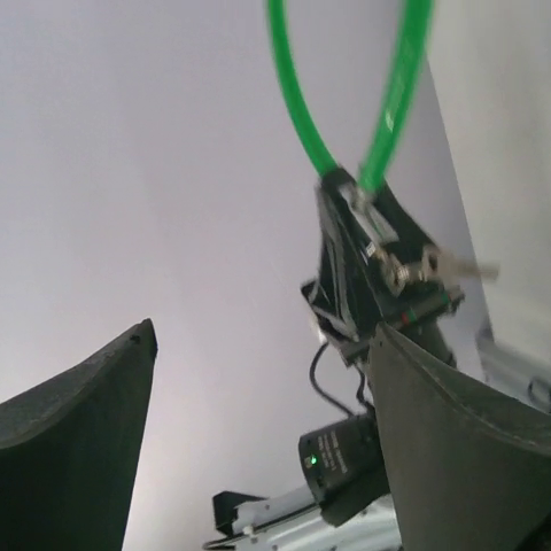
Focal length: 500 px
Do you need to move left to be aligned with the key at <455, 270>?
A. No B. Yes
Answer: A
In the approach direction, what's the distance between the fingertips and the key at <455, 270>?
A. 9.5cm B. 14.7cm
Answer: A
